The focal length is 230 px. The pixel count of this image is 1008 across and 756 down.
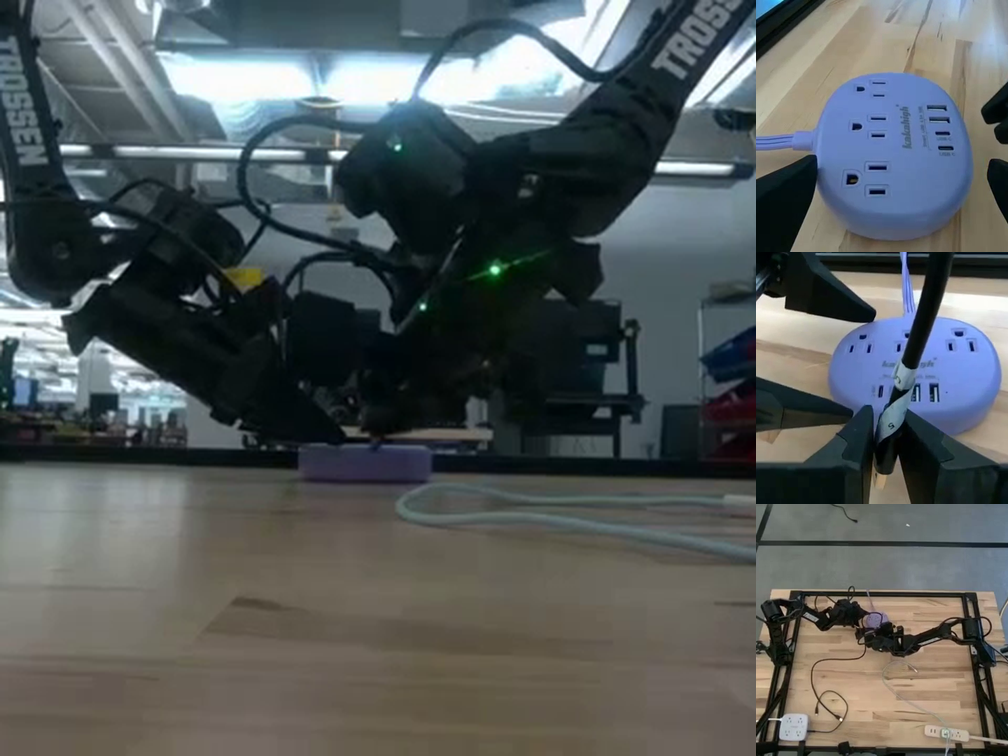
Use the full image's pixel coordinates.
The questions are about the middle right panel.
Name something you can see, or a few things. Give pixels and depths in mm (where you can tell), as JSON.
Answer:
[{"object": "black usb cable", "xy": [922, 329]}, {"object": "purple power hub", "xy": [922, 378], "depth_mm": 137}]

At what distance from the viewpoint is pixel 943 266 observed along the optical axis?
0.210ft

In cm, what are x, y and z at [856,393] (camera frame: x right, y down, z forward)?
(-1.6, 0.9, 13.7)

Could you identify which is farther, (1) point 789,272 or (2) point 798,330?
(2) point 798,330

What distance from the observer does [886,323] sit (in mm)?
174

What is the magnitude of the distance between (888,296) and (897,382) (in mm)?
190

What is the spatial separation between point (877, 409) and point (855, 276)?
22.1 centimetres

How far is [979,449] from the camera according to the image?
5.40 inches

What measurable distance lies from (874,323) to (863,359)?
0.126 feet

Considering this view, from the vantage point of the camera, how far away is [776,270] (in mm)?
158

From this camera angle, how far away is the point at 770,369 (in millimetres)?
200

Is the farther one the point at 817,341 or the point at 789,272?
the point at 817,341

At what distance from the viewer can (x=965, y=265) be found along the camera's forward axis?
24.7 centimetres

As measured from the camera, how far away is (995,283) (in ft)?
0.777

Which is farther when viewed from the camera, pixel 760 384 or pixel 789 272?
pixel 789 272

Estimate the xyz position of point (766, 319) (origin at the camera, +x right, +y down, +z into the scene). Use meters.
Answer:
(-0.135, -0.069, 0.252)

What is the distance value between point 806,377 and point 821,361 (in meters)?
0.020

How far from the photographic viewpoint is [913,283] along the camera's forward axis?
258mm
